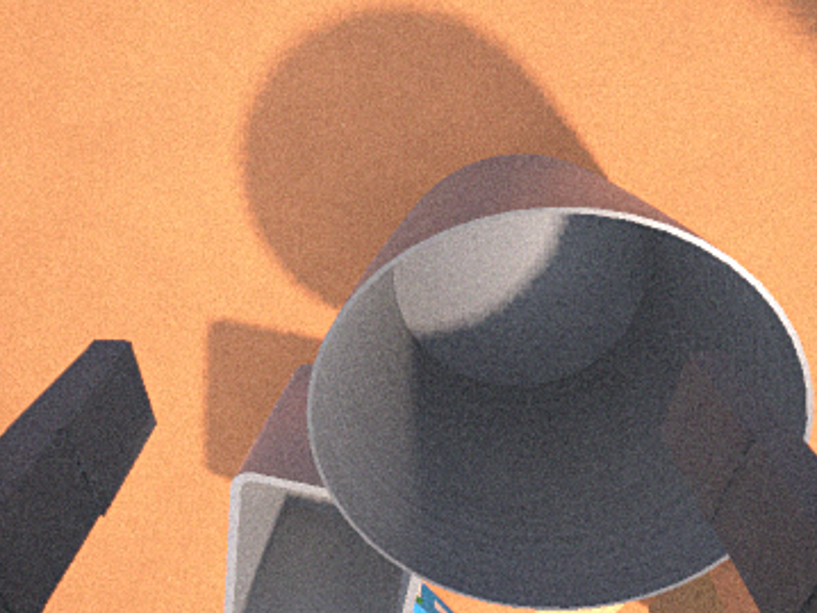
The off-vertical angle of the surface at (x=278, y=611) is 0°.
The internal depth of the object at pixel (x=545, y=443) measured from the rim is 0.160 metres.
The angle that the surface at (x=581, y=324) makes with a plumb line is 90°.
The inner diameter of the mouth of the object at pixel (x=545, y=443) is 0.193 metres.
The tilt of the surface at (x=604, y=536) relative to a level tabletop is 87°.
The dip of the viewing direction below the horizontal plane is 62°.
